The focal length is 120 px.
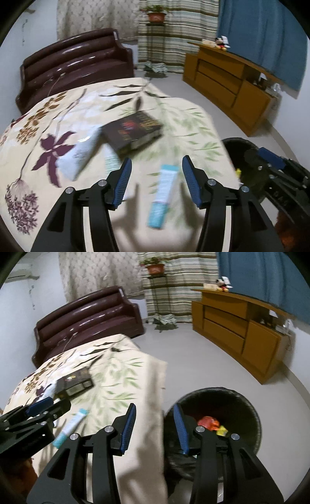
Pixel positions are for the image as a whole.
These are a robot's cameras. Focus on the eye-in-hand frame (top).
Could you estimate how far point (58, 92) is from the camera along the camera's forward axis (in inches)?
41.94

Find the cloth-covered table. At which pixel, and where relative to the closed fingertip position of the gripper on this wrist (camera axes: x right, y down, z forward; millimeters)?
[81,108], offset (-200, -92, 137)

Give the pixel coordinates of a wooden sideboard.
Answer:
(229,85)

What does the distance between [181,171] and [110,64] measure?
1.796 metres

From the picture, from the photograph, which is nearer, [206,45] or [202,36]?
[206,45]

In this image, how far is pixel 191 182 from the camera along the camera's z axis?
85 mm

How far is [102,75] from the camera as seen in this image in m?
1.399

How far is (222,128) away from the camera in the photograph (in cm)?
109.1

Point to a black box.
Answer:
(134, 131)

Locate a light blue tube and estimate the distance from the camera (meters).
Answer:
(164,195), 0.129 meters

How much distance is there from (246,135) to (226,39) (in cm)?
120.9

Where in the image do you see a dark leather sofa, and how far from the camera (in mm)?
(75, 64), 1353 mm

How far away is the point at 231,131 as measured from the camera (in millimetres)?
1061

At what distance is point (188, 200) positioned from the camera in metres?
0.131

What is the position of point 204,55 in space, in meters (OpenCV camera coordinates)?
(0.595, -0.922, 1.167)

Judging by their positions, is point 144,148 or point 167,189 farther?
point 144,148

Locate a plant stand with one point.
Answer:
(155,24)

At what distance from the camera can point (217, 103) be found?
1312 mm

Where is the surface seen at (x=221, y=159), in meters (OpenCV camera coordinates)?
(0.106, 0.049, 0.170)

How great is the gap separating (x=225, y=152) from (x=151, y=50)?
212.7cm

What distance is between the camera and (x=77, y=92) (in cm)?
36.2

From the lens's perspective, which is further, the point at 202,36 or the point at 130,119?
the point at 202,36

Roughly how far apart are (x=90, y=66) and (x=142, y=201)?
1.994 metres
